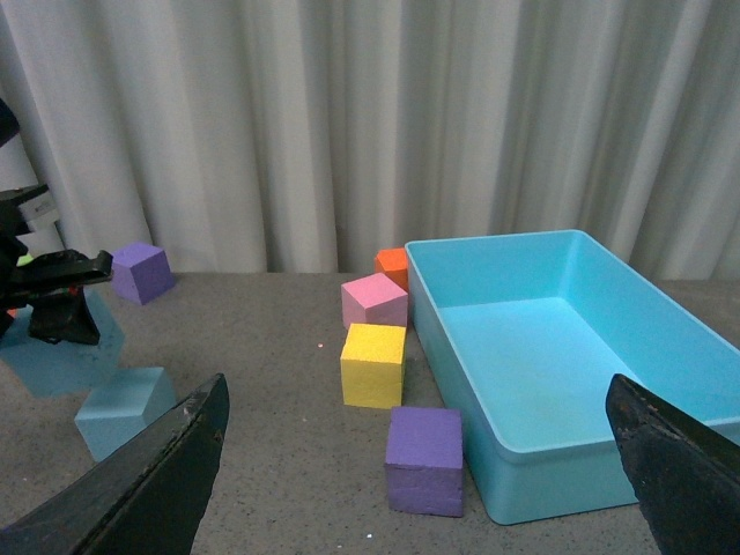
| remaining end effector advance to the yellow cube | 27 cm. |
